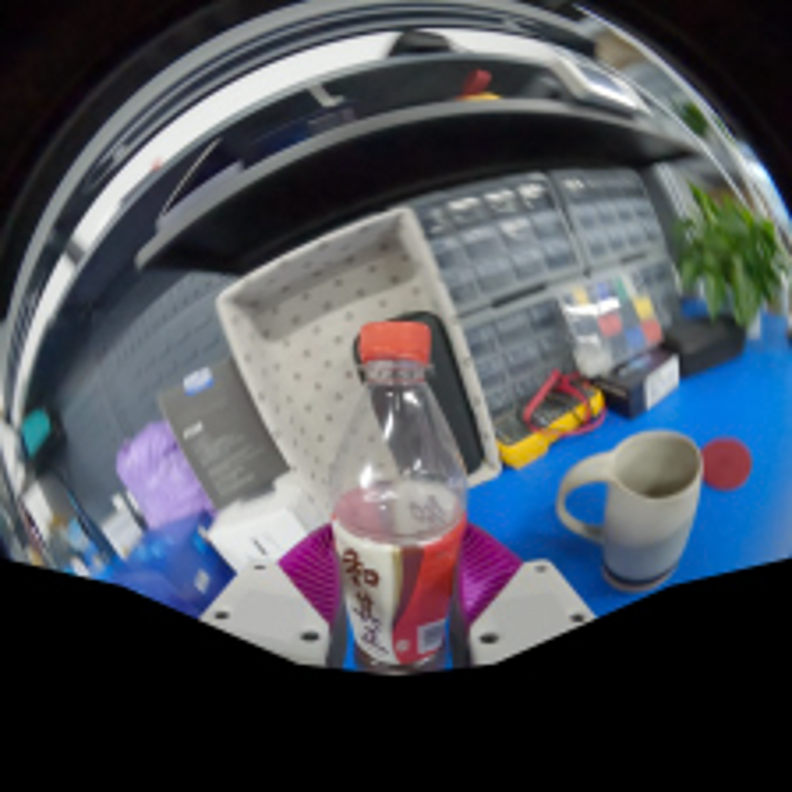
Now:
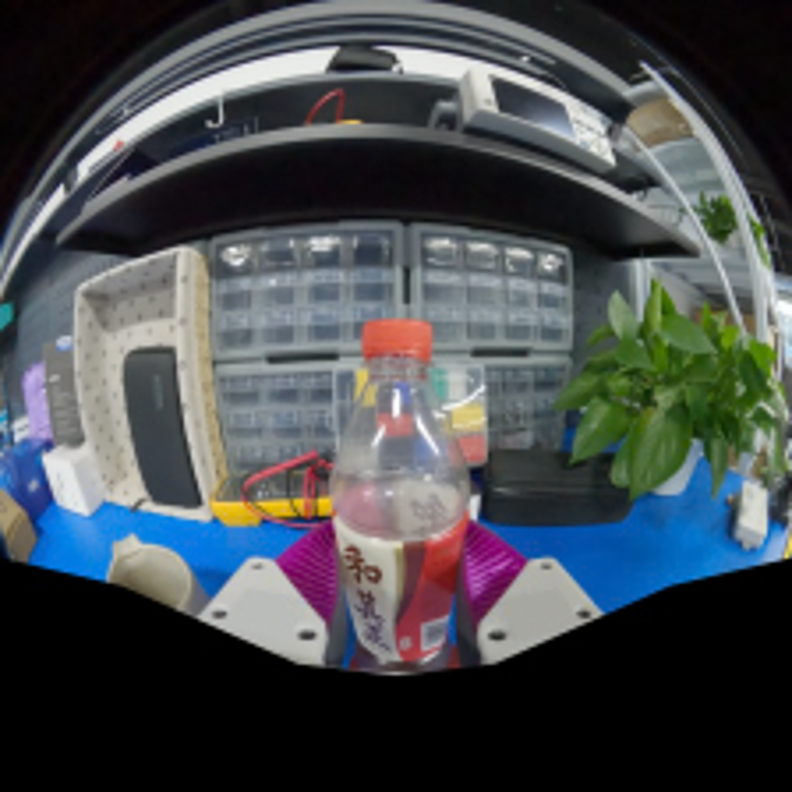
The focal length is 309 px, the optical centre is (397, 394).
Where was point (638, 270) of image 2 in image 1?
[662, 174]
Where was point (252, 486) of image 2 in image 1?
[532, 416]
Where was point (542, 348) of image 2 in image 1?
[652, 249]
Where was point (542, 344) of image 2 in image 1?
[651, 246]
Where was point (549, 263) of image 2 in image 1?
[631, 185]
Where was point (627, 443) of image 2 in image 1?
[732, 297]
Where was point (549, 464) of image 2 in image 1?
[698, 326]
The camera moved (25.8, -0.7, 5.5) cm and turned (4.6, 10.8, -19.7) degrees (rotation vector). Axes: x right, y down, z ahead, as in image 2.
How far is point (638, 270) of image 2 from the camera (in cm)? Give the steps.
In image 1: (662, 174)
Lens distortion: too large to triangulate
Depth by eye ~ 60.3 cm
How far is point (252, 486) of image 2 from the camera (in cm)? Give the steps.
In image 1: (532, 416)
Lens distortion: too large to triangulate
Depth by eye ~ 34.6 cm
